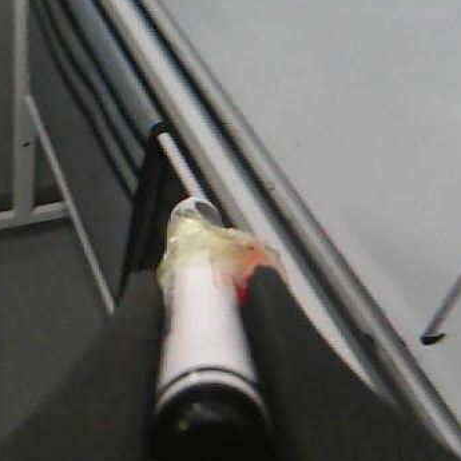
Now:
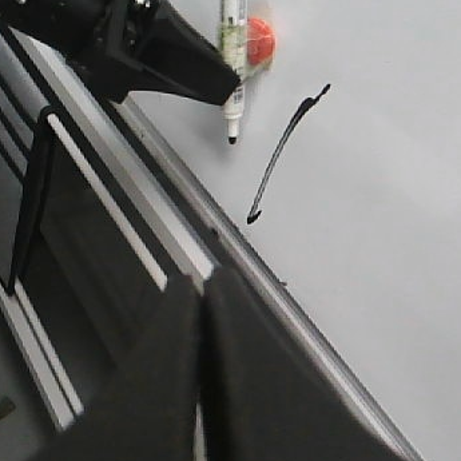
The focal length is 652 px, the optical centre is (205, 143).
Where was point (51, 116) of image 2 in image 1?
[163, 136]
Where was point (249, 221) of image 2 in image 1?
[425, 341]
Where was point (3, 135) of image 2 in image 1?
[112, 146]
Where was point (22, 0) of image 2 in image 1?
moved
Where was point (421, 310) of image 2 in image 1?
out of view
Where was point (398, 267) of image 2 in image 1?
out of view
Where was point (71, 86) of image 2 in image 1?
[187, 107]
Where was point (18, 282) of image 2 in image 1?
hidden
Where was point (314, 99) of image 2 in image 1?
out of view
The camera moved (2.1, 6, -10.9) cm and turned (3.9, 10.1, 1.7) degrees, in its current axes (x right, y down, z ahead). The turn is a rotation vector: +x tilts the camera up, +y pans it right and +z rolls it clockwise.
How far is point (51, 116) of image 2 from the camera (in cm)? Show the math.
Same point in image 1: (163, 136)
Lens distortion: small
Corrected for the turn = (163, 136) rotated by (-3.9, -10.1, -1.7) degrees = (45, 184)
Shift in y = 184 - 116 = 68 px
Pixels from centre = 184 - 143 = 41 px
Depth = (focal length · move down - pixels from centre · move ahead) / shift = (652 · 6 - 41 · (-10.9)) / 68 = (3912 - (-446.9)) / 68 = 4358.9 / 68 = 64.1 cm
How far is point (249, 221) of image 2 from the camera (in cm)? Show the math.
Same point in image 1: (425, 341)
Lens distortion: small
Corrected for the turn = (425, 341) rotated by (-3.9, -10.1, -1.7) degrees = (313, 376)
Shift in y = 376 - 221 = 155 px
Pixels from centre = 376 - 143 = 233 px
Depth = (focal length · move down - pixels from centre · move ahead) / shift = (652 · 6 - 233 · (-10.9)) / 155 = (3912 - (-2539.7)) / 155 = 6451.7 / 155 = 41.6 cm
